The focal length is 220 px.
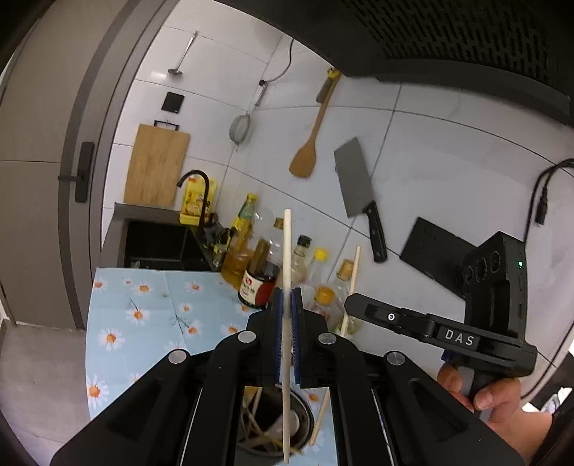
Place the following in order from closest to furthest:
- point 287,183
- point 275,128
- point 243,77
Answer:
point 287,183 < point 275,128 < point 243,77

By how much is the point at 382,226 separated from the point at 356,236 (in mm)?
68

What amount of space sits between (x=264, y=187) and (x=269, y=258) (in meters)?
0.302

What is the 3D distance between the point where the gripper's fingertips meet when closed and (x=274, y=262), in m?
0.450

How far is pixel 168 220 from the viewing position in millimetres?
933

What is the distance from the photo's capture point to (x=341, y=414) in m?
0.046

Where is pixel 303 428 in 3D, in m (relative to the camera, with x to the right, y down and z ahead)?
(0.017, 0.208, 0.177)

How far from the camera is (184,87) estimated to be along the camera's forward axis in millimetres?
737

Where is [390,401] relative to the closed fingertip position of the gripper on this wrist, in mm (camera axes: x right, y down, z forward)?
(33, 17, -80)

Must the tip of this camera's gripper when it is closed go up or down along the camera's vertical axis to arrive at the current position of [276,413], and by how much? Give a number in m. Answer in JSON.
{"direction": "down", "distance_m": 0.181}

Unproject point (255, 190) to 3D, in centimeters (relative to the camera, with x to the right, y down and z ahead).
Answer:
(-12.5, -18.7, 81.6)

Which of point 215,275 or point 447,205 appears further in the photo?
point 215,275

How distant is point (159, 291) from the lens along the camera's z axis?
0.503 m

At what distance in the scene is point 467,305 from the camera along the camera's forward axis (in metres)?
0.161

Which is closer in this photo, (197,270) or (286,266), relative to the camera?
(286,266)

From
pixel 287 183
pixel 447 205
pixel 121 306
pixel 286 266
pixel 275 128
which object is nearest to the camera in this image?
pixel 286 266

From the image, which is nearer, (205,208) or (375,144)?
(375,144)

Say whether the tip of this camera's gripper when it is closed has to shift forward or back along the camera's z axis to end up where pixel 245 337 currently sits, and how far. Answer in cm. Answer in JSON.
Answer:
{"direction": "back", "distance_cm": 5.4}

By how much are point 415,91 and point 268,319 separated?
54.3 cm

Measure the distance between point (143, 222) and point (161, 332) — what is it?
64.2cm

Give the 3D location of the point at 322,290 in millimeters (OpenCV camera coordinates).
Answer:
(64, 97, 411)

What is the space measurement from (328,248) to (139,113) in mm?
947

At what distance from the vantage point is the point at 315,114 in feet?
1.966

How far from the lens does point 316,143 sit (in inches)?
23.28

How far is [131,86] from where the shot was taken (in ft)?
1.958

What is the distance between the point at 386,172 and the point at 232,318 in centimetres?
50.4

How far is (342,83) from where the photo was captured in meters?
0.519
